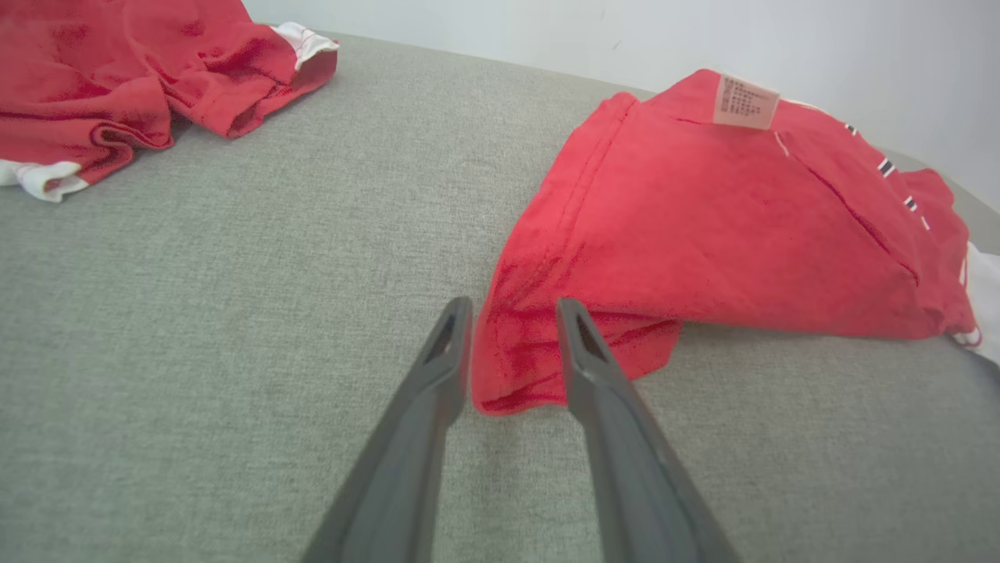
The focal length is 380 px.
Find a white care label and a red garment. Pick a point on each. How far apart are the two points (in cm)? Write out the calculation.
White care label: at (744, 100), depth ≈ 17.3 cm
Red garment: at (689, 224), depth ≈ 15.7 cm
Gap in the image plane ≈ 7.1 cm
Depth gap = 17.3 - 15.7 = 1.6 cm
Distance = √(gap in the image plane² + depth gap²) = √(7.1² + 1.6²) = 7.3 cm
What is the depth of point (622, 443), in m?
0.069
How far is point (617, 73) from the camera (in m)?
0.590
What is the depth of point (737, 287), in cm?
16.1
